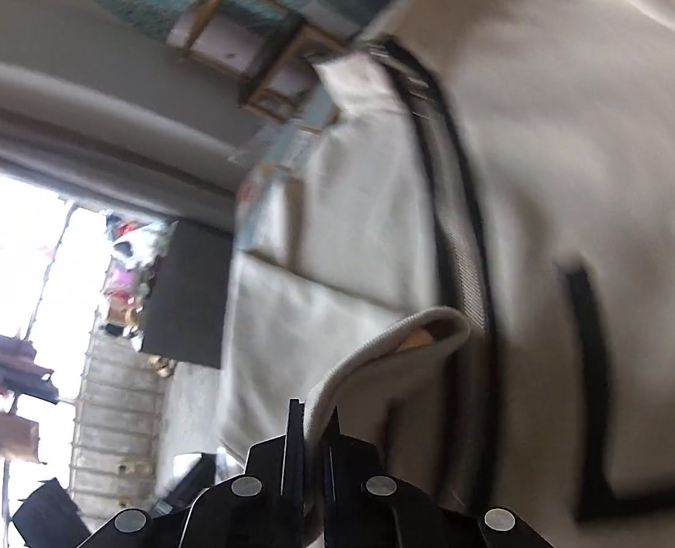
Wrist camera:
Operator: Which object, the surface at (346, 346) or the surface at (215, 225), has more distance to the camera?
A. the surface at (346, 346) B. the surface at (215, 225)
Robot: B
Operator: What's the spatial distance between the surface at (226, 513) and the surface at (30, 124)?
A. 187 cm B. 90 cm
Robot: A
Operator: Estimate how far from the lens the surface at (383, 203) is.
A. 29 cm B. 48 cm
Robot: A
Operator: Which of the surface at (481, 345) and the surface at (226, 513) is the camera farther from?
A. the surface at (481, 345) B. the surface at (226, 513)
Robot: A
